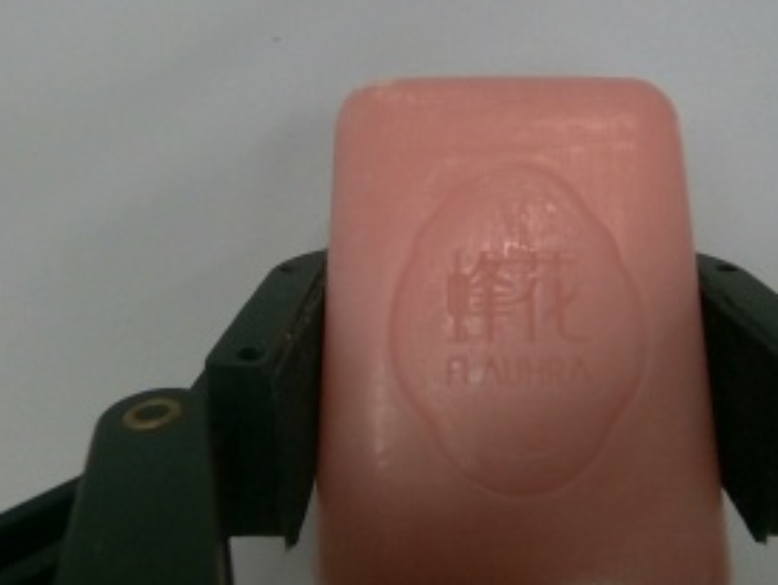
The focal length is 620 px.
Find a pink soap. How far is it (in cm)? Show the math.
Location: (517, 463)
Endpoints: (326, 341), (702, 341)
Apparent span = 702 - 326 = 376 px
Physical span ≈ 4.7 cm
Depth = focal length * physical span / apparent span = 620 * 4.7 / 376 = 7.8 cm
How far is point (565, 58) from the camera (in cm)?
13.2
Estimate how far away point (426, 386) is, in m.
0.07
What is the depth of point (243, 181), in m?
0.12
